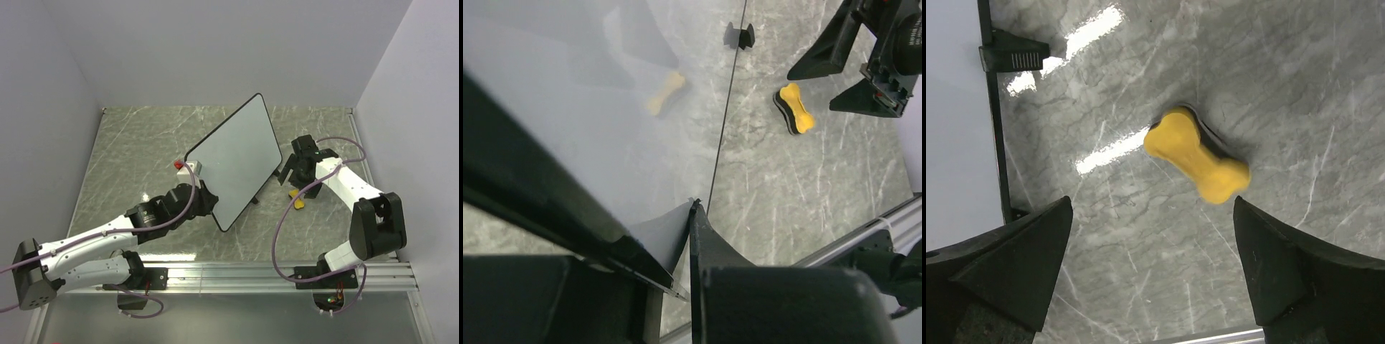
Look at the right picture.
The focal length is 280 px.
end effector advance needed to reach the yellow bone-shaped eraser at <1197, 156> = 4 cm
the yellow bone-shaped eraser at <1197, 156> sideways distance from gripper = Right by 3 cm
